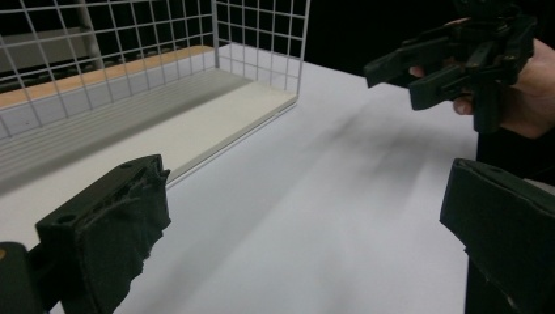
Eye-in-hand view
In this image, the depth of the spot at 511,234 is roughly 2.7 inches.
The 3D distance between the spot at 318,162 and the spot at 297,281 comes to 5.5 inches.
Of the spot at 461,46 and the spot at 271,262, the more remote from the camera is the spot at 461,46.
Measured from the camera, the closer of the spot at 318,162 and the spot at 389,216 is the spot at 389,216.
